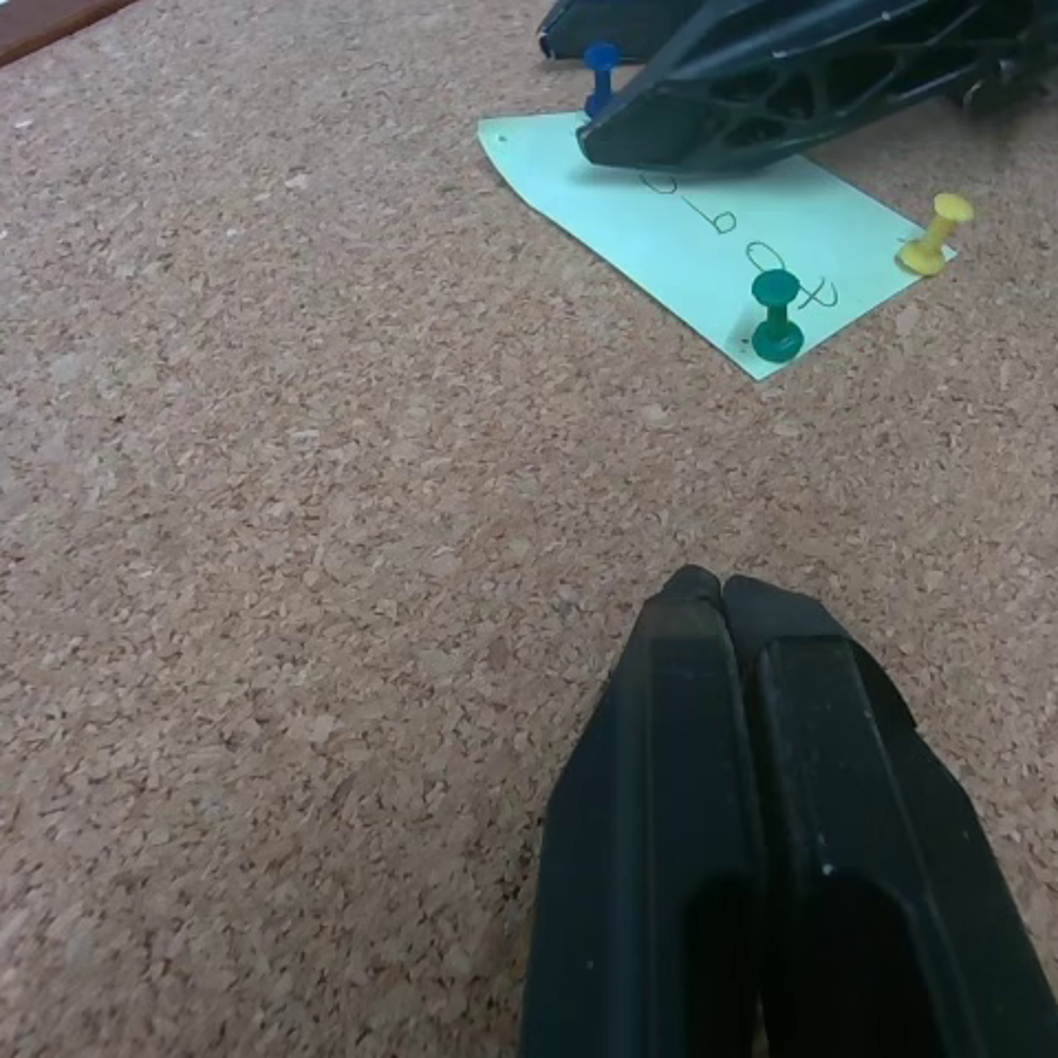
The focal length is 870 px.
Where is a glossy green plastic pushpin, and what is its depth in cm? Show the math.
Position in the image: (774, 287)
Endpoints: (776, 270), (776, 362)
Apparent span = 362 − 270 = 92 px
True span ≈ 1.4 cm
Distance from the camera = focal length × true span ÷ apparent span = 870 × 1.4 ÷ 92 = 13.2 cm
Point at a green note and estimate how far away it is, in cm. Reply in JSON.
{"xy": [693, 241], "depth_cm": 14.8}
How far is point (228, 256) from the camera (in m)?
0.143
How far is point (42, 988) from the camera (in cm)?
8.1
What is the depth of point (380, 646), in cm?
10.2
